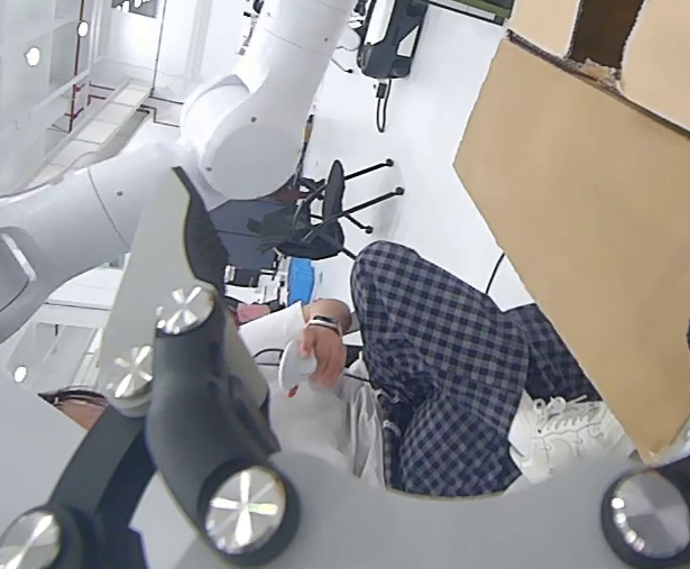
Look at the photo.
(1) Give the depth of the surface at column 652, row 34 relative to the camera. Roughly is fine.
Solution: 21 centimetres
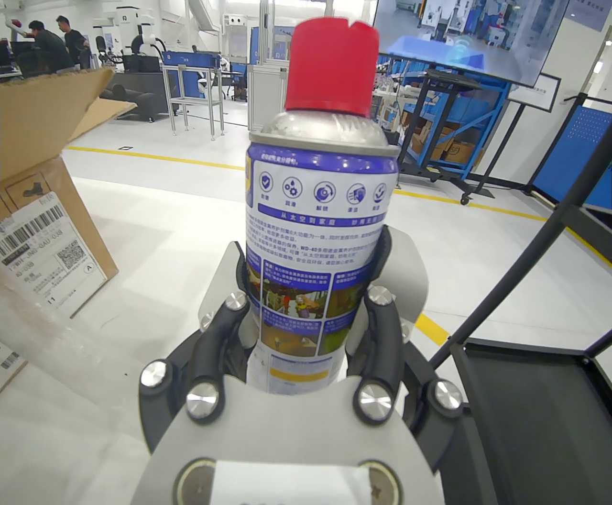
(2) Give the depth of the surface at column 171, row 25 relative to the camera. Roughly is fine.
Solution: 379 centimetres
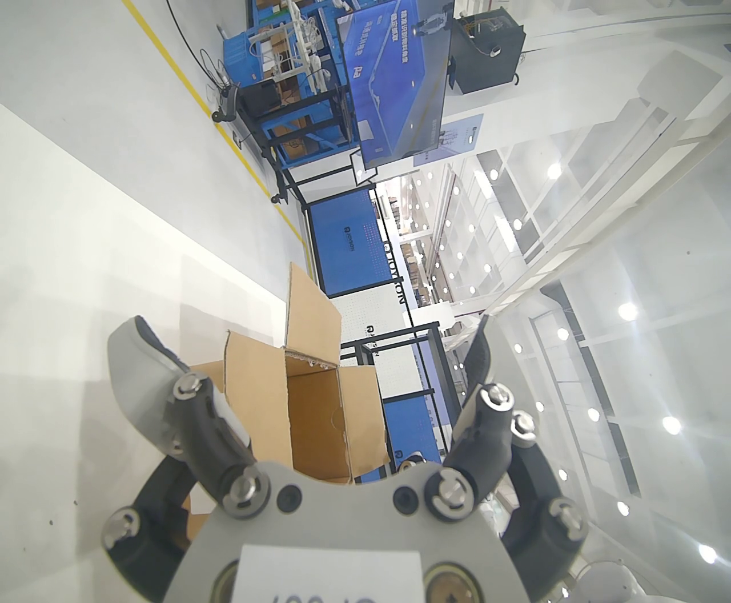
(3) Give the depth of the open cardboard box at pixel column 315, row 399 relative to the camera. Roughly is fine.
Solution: 57 centimetres
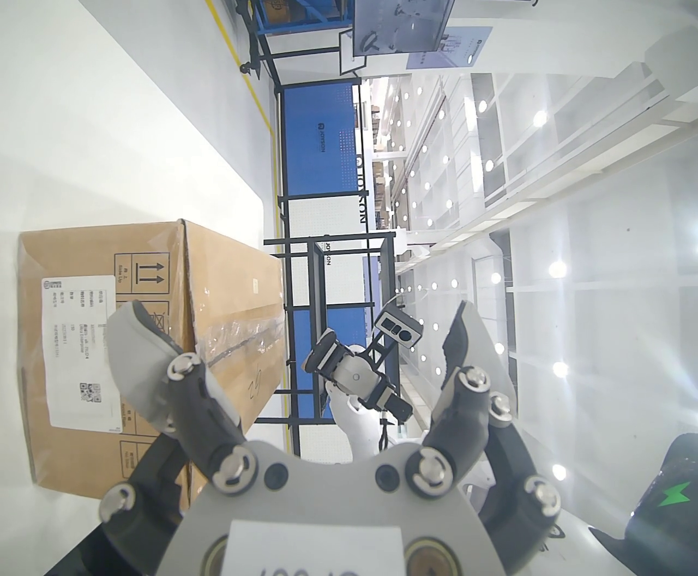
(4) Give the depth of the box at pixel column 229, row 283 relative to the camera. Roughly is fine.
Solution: 27 centimetres
